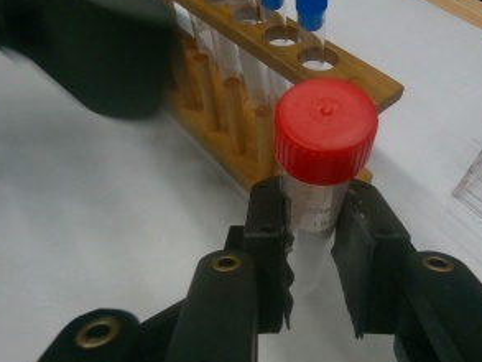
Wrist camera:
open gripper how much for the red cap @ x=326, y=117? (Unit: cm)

It measures about 1.7 cm.

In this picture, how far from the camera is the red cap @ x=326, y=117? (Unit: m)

The red cap @ x=326, y=117 sits about 0.059 m away.

